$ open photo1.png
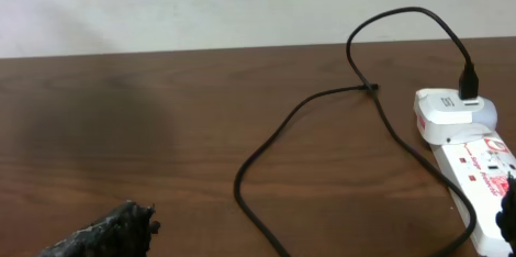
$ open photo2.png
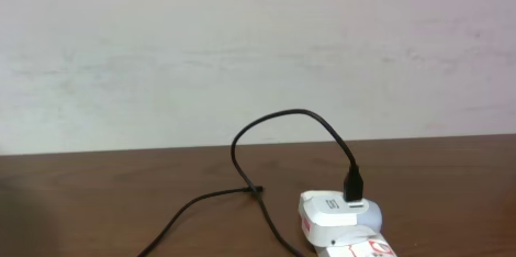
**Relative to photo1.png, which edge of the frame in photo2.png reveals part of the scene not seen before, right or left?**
right

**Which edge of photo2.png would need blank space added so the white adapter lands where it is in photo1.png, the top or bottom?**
bottom

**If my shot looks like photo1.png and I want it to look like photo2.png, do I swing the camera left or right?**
right

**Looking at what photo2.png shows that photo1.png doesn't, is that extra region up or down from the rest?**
up

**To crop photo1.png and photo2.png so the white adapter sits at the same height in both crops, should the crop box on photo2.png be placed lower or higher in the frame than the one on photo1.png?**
lower

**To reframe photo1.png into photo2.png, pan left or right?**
right

